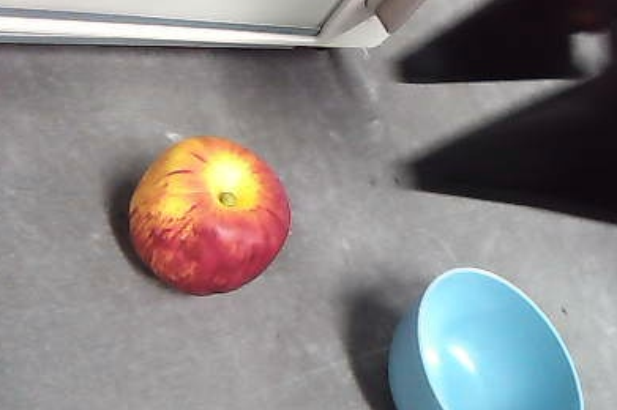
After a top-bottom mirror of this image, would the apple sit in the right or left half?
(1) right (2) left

(2) left

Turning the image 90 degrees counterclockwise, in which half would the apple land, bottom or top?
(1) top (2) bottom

(2) bottom

